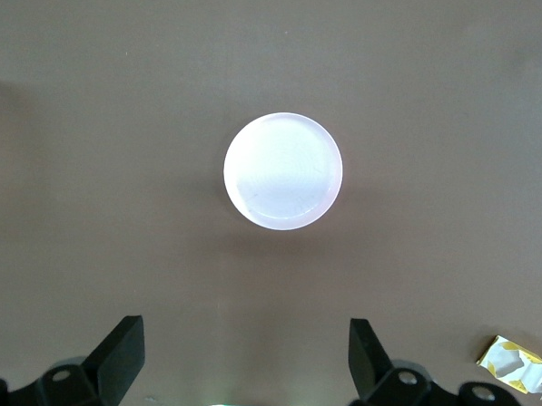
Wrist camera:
Q: The surface at (357, 77) from the surface at (427, 133), distance? Measure in centimetres.
A: 14.3 cm
Q: What's the camera depth reading for the surface at (304, 275)? Measure in centimetres.
A: 60.7 cm
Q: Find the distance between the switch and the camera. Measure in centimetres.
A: No switch visible
Q: What's the depth to the white plate? Measure in centimetres.
A: 56.2 cm
